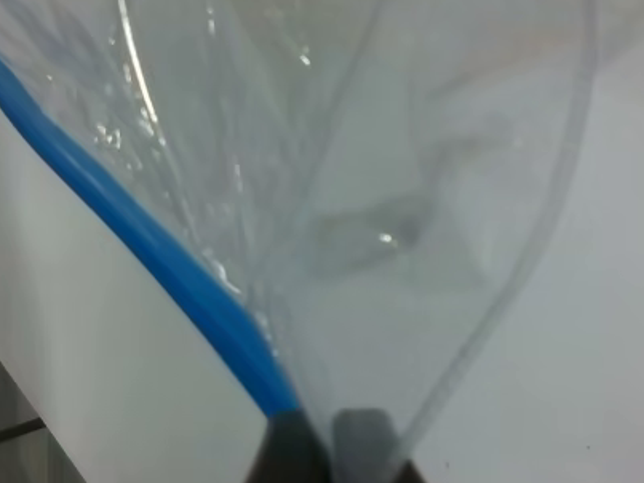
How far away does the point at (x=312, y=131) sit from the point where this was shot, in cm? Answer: Roughly 31.4 centimeters from the viewpoint.
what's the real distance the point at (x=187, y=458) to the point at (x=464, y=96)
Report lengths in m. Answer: roughly 0.230 meters
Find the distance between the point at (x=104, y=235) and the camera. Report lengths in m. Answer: Around 0.453 meters.
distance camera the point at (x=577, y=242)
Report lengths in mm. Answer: Estimated at 234 millimeters.
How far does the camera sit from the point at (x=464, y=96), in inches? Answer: 10.5 inches or so.
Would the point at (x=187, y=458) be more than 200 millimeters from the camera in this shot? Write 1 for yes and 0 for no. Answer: 1
